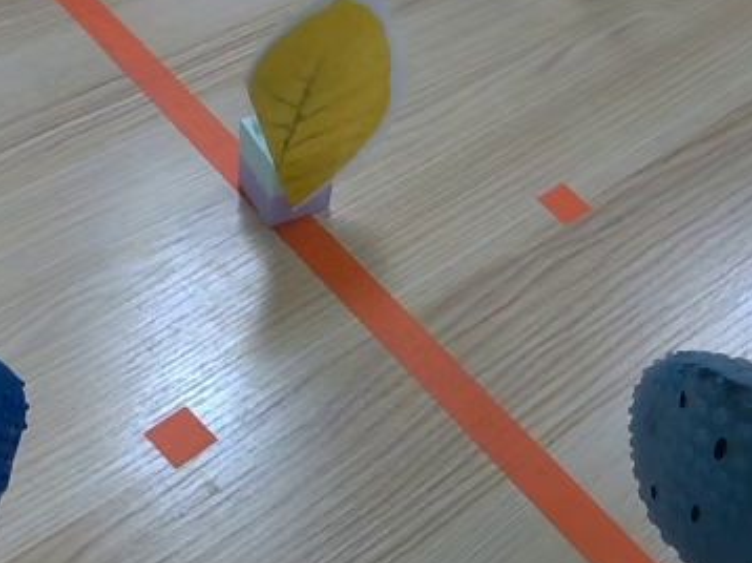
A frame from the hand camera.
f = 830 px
In reality, the yellow leaf is 6.5 cm wide.
Relative to the camera, the yellow leaf sits at a depth of 31.1 cm.
